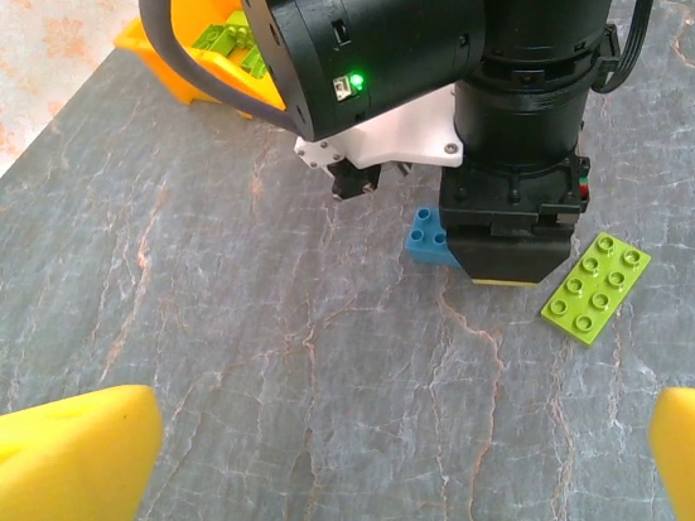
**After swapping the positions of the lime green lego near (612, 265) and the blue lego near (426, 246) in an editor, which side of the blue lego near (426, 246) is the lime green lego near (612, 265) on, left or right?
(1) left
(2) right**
(1) left

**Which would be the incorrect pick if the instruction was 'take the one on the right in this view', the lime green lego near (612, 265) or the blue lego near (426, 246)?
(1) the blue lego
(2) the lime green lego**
(1) the blue lego

